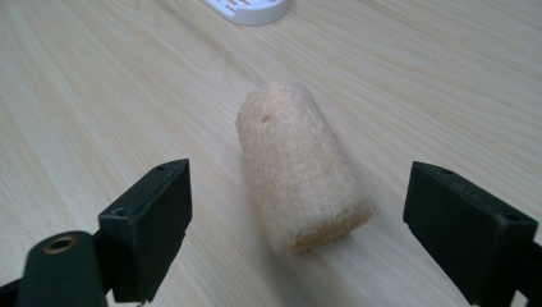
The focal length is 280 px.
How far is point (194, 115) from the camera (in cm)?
19.4
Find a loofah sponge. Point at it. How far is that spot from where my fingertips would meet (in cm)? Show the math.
Where the fingertips would meet: at (292, 174), depth: about 11.2 cm
Loofah sponge: at (307, 189), depth: about 11.2 cm
Ahead = object depth - fingertip depth = 11.2 - 11.2 = 0.0 cm
Right of the fingertips: about 0.6 cm
Down from the fingertips: about 0.6 cm
Total distance = sqrt(ahead^2 + right^2 + down^2) = sqrt(0.0^2 + 0.6^2 + 0.6^2) = 0.8 cm
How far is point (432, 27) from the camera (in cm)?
25.6
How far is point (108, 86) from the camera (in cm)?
20.8
